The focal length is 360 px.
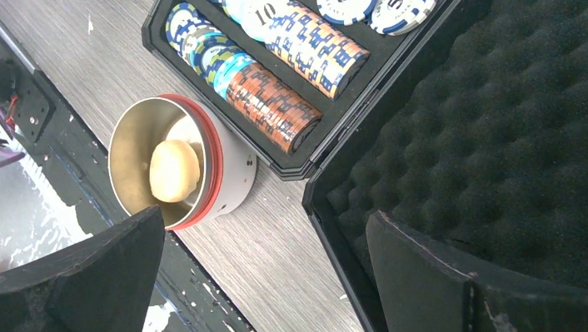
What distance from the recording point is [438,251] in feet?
0.325

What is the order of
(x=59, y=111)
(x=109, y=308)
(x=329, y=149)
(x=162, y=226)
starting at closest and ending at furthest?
(x=109, y=308) < (x=162, y=226) < (x=329, y=149) < (x=59, y=111)

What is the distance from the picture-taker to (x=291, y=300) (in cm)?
33.3

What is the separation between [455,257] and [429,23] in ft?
0.567

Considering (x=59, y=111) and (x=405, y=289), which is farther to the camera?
(x=59, y=111)

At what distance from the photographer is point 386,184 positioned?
9.07 inches

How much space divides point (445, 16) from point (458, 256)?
173 mm

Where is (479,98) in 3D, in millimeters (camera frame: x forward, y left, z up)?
(203, -101, 37)

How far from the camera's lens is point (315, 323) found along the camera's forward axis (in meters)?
0.324

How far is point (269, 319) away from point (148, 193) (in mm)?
168

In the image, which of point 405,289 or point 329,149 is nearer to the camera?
point 405,289

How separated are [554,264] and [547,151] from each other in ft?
0.168

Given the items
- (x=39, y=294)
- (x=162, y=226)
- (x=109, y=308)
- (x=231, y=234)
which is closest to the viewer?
(x=39, y=294)

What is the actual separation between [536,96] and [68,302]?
0.208 metres

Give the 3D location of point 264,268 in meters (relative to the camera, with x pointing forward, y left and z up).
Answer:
(0.343, 0.029, -0.099)

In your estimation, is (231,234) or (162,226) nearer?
(162,226)

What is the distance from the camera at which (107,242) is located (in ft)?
0.325

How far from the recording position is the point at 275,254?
13.29 inches

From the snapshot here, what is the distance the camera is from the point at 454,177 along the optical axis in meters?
0.199

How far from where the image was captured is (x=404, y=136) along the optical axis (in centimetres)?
23.1

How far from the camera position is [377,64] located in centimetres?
24.1

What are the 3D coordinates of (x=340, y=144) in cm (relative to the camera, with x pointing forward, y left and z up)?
(24.9, -3.1, 1.5)

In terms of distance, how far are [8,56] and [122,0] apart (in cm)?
23.1
